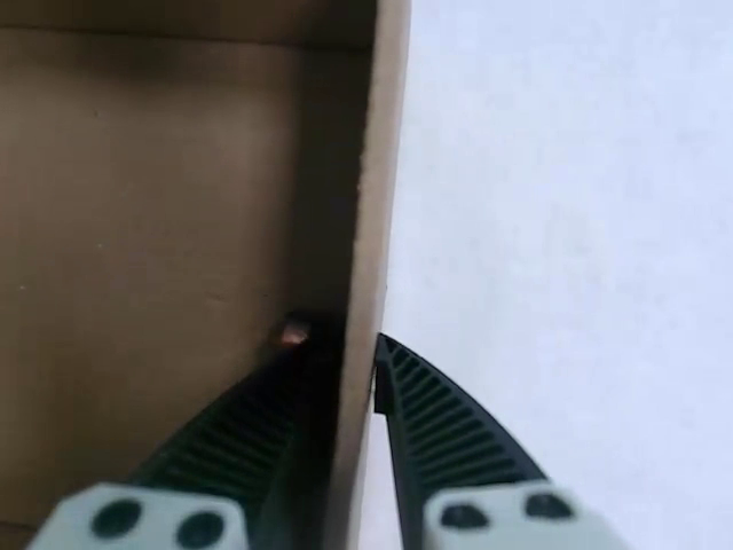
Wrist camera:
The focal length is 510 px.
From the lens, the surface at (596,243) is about 139 mm away.
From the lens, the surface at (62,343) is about 147 mm away.
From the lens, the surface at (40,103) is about 144 mm away.
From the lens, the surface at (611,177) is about 138 mm away.
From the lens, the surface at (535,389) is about 143 mm away.
